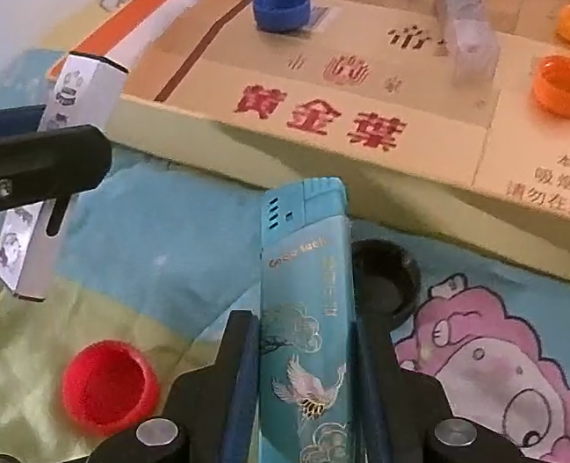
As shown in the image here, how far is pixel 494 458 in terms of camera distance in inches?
2.89

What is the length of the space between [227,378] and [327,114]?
0.516ft

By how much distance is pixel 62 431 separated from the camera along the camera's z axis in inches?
6.23

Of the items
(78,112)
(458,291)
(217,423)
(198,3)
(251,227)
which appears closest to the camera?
(217,423)

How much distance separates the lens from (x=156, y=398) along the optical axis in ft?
0.520

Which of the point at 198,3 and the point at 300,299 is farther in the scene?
the point at 198,3

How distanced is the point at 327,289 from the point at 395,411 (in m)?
0.041

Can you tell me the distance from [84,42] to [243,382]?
19.9 centimetres

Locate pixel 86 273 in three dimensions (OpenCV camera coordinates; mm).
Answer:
(-75, 17, 194)

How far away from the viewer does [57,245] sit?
0.157 metres

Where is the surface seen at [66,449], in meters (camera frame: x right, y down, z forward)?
(-0.070, 0.071, 0.155)

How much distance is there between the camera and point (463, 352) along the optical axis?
16.0 centimetres

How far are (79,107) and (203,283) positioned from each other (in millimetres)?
73

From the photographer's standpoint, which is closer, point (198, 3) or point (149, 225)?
point (149, 225)

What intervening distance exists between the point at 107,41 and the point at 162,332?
15.3 centimetres

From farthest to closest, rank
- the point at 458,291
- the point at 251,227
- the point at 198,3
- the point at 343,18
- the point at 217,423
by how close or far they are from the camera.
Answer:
the point at 198,3
the point at 343,18
the point at 251,227
the point at 458,291
the point at 217,423

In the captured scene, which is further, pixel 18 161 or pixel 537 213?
pixel 537 213

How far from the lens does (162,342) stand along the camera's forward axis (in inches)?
6.92

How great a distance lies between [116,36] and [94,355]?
0.166 metres

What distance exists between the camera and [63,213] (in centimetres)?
15.7

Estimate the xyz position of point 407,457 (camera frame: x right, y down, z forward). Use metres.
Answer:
(0.019, 0.035, 0.078)

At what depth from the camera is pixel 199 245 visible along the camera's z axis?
197 millimetres

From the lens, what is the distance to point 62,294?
0.190 metres
